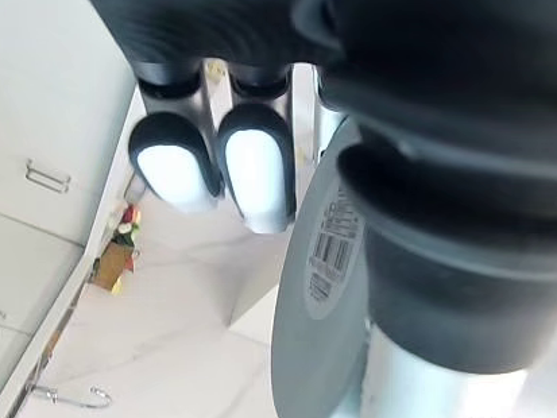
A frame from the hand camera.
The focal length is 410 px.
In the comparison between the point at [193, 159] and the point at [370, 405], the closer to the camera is the point at [370, 405].
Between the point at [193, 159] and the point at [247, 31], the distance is 47 mm.
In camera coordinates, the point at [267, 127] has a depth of 105 mm.
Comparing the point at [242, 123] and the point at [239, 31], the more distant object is the point at [242, 123].
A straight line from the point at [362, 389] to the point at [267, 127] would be 66 mm long.
